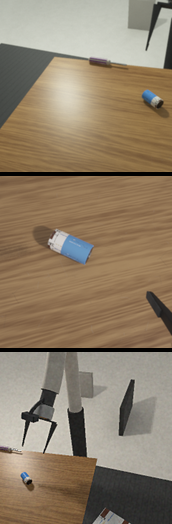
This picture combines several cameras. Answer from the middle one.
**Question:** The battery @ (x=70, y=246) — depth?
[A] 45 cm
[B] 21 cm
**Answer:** [B]

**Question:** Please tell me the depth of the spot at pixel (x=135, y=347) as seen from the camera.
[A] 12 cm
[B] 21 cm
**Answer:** [B]

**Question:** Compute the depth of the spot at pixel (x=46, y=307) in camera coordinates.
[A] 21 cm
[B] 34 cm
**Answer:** [A]

